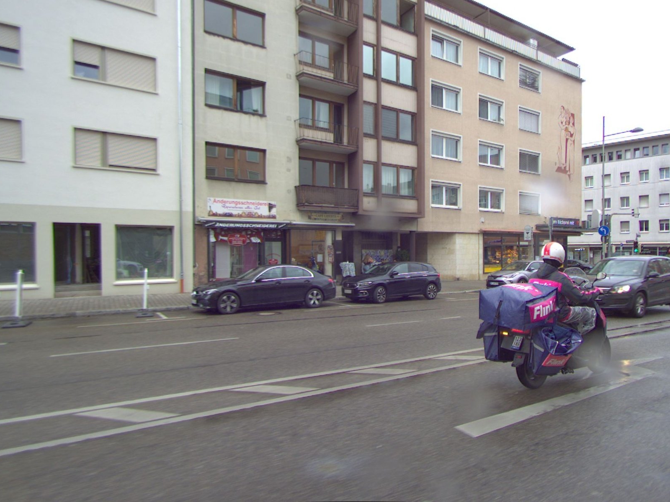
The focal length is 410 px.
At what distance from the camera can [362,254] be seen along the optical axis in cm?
2341

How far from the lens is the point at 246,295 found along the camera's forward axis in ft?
41.7

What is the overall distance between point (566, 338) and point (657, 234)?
55027 mm

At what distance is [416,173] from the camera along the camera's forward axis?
2263cm

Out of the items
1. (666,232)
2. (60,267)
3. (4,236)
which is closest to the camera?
(4,236)

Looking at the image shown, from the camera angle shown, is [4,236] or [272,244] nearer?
[4,236]

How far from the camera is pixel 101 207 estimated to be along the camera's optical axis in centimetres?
1550

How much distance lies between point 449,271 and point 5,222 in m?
20.9

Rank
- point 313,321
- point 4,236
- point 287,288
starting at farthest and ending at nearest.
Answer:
1. point 4,236
2. point 287,288
3. point 313,321

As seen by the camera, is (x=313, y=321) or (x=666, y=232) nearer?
(x=313, y=321)

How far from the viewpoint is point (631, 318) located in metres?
9.71

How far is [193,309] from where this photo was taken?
12.9 m

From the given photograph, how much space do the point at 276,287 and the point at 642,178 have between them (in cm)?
5304

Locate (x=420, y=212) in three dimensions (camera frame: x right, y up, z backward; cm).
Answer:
(469, 206, -2245)

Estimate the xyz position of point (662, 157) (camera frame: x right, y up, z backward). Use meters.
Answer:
(38.51, 10.60, -46.29)

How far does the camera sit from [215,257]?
58.7ft

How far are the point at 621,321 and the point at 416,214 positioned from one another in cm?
1446

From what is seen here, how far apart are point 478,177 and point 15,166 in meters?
22.7

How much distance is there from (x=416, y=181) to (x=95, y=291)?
623 inches

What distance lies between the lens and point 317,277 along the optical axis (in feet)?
46.4

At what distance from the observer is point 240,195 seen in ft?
59.6

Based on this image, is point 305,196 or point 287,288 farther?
point 305,196

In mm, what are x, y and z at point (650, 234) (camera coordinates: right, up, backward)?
(38053, 1939, -47496)
